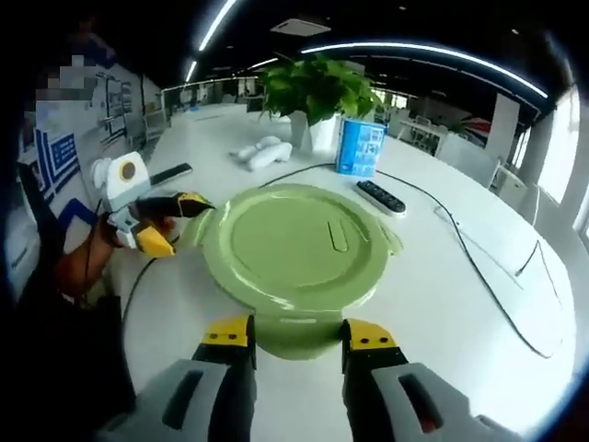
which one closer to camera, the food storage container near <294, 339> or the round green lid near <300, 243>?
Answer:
The food storage container is closest.
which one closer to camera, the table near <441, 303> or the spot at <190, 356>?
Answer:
The spot at <190, 356> is closest.
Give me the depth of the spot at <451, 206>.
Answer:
About 39.7 centimeters from the camera.
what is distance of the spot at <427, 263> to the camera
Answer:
Approximately 24.7 centimeters.
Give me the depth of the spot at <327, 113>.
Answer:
Estimated at 45.6 centimeters.
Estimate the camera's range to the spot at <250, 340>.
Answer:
Depth: 8.1 centimeters.
